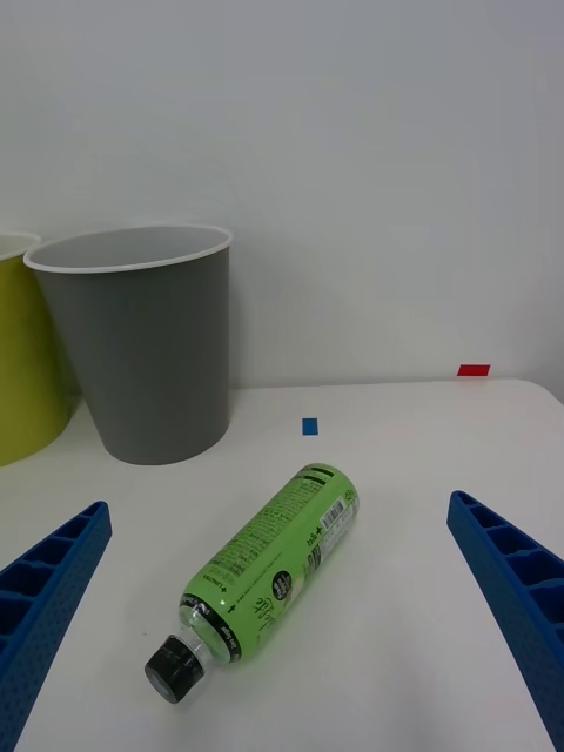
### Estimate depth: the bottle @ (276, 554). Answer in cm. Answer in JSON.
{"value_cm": 32.8}

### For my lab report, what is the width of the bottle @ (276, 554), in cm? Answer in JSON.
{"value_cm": 6.4}

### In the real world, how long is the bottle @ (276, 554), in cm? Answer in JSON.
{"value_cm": 20.7}

